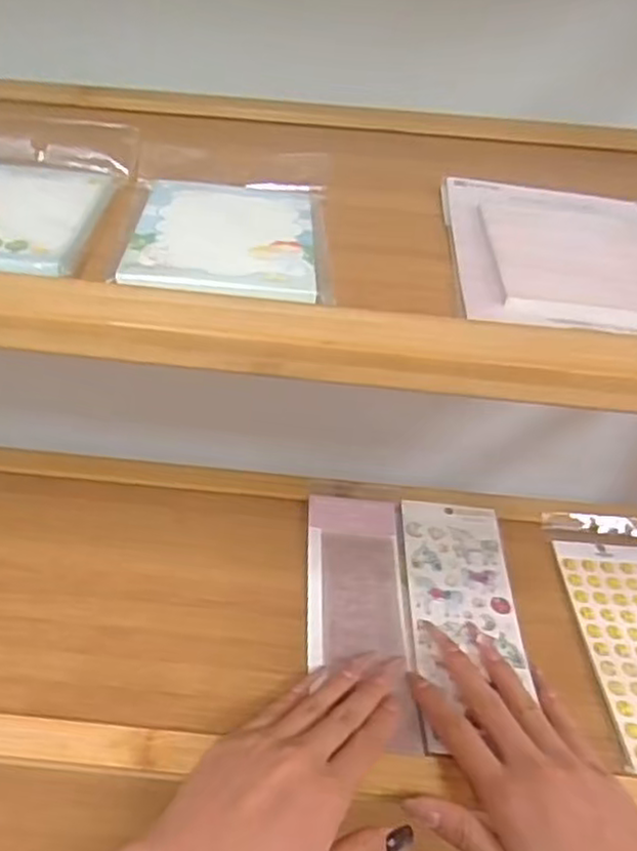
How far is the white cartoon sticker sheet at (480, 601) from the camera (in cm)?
44.9
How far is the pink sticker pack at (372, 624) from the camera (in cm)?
45.2
